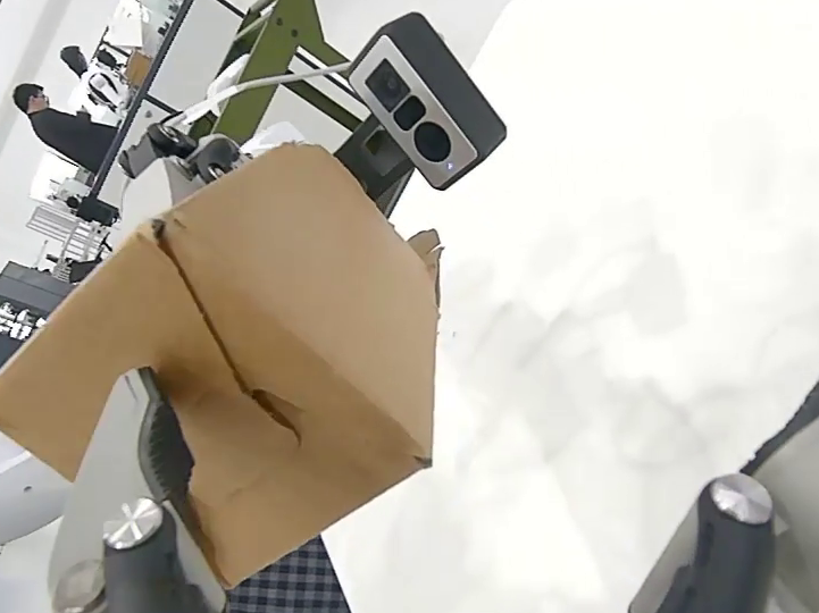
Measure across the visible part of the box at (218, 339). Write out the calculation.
Actual size ≈ 8.2 cm
Endpoints: (119, 248), (383, 490)
Size in the image = sqrt((383 - 119)^2 + (490 - 248)^2) = 358 px
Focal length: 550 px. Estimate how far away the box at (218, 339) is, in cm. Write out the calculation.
Distance = focal length * actual size / size in the image = 550 * 8.2 / 358 = 12.6 cm
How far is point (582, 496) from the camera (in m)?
0.34
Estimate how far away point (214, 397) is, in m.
0.13
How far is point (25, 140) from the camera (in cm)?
488.9
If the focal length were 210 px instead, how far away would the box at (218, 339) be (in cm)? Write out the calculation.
Distance = focal length * actual size / size in the image = 210 * 8.2 / 358 = 4.8 cm
